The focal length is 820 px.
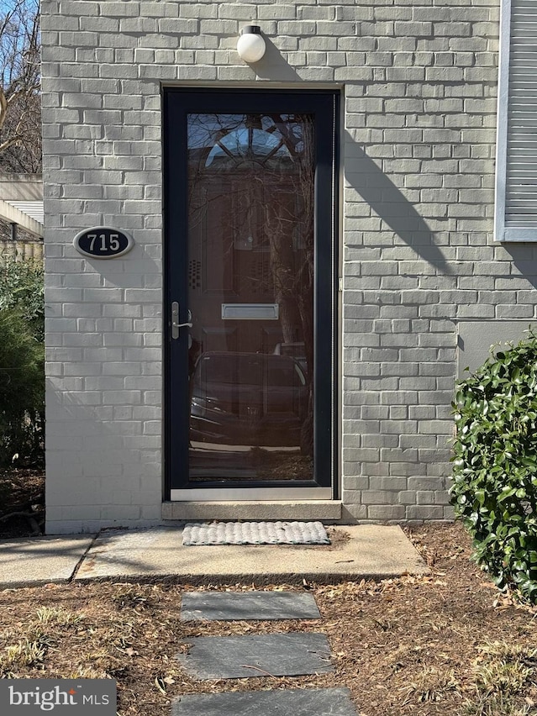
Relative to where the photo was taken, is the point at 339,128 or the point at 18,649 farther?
the point at 339,128

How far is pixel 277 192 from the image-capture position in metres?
5.06

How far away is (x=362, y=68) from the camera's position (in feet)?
16.2

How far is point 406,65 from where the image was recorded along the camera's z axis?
16.3ft

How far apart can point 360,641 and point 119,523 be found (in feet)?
6.40

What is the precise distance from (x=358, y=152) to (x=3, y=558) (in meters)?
3.09

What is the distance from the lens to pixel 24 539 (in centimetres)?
482

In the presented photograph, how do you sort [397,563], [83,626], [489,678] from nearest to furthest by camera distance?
1. [489,678]
2. [83,626]
3. [397,563]

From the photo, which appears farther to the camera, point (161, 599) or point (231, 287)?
point (231, 287)

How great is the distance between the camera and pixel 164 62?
15.9 feet

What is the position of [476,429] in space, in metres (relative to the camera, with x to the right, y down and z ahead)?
(0.99, 0.34, 3.91)

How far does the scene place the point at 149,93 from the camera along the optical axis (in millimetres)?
4872

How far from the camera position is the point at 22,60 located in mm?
13786

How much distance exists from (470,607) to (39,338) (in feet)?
13.8

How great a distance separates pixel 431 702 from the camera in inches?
114

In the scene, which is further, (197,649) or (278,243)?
(278,243)

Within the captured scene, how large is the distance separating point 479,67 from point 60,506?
12.0 feet

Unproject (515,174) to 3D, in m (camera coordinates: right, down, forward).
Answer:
(1.50, -1.11, 4.99)

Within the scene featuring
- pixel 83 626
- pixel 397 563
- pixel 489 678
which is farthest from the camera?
pixel 397 563

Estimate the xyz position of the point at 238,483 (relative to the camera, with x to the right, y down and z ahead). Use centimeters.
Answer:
(-19, 78, 508)

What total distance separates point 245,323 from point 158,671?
2.38m

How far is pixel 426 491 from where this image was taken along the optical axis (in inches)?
199

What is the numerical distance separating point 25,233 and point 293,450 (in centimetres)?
1688
